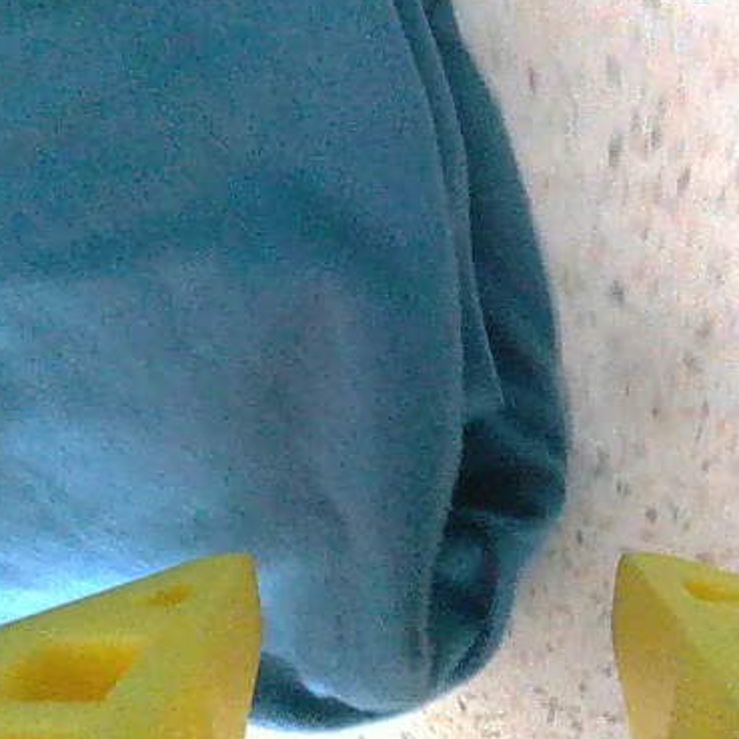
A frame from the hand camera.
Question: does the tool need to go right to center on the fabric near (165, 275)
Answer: no

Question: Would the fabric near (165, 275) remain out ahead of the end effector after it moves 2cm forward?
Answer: yes

